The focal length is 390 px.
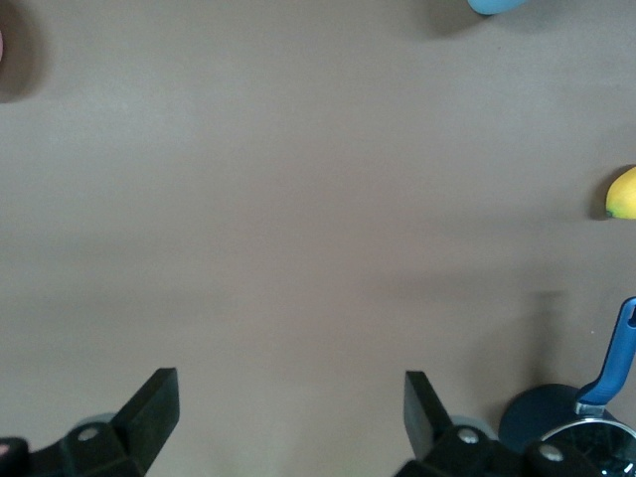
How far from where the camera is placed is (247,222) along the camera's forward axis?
51.7 centimetres

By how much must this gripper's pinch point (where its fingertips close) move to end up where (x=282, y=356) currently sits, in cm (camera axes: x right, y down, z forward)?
(-4.5, 11.1, 40.2)

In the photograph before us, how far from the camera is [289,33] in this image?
1.521ft

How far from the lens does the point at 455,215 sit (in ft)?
1.684

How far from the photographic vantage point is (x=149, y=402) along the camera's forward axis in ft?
0.407

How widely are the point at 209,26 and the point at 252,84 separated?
8.5 cm

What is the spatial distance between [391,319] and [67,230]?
46.9cm

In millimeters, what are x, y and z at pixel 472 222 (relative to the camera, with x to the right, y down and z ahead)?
(204, -24, 515)

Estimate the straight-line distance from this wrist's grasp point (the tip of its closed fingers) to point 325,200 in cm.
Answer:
36.4

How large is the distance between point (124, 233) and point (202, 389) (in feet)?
0.849

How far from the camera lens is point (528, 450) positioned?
0.101m

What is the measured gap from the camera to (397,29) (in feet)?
1.512

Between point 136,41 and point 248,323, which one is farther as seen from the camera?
point 248,323

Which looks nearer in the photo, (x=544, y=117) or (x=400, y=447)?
(x=544, y=117)

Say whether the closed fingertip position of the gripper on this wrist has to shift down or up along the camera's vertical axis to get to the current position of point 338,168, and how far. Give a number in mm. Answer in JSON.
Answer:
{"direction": "up", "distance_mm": 153}

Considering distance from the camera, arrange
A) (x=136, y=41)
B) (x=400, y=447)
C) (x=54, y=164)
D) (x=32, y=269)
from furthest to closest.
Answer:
(x=400, y=447) → (x=32, y=269) → (x=54, y=164) → (x=136, y=41)

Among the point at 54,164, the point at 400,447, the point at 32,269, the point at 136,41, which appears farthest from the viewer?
the point at 400,447

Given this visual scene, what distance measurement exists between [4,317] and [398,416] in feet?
1.988

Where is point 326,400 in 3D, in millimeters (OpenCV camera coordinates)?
(9, 245, 584)

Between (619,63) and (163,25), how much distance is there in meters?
0.558

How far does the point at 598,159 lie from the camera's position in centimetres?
49.3

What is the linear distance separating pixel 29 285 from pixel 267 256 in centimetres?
34.8

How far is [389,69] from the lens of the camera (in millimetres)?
472

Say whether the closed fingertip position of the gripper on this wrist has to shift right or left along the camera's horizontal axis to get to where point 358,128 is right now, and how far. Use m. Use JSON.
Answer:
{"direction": "right", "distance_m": 0.059}

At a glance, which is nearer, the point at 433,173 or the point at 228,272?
the point at 433,173

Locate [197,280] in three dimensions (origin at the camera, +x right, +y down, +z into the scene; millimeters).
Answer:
(-173, 57, 539)

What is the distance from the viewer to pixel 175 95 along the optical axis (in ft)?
1.582
